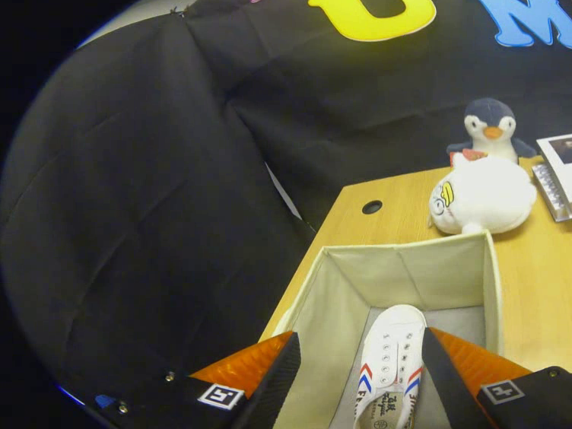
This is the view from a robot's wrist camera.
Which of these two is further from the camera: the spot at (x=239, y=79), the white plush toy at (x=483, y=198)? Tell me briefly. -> The spot at (x=239, y=79) is further away.
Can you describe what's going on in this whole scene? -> A gripper with two orange and black fingers is positioned over an open cream fabric box that holds a white shoe with red and blue stripes. Behind the box, a plush penguin and a round white plush toy sit on a wooden surface. Dark fabric hangs in the background, with colourful letter shapes at the top.
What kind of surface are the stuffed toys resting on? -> They are resting on a light wood-coloured tabletop.
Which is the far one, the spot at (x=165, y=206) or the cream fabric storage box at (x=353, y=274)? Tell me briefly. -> That's the spot at (x=165, y=206).
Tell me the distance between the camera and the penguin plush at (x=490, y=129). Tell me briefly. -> The camera is 31.9 cm from the penguin plush at (x=490, y=129).
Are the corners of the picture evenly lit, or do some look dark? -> The left corners look dark.
